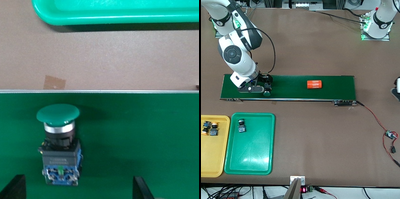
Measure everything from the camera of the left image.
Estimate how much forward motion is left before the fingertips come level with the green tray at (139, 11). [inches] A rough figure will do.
3
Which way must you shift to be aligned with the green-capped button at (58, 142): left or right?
left
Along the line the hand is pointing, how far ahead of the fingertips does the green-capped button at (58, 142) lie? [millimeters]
8
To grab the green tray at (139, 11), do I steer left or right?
right
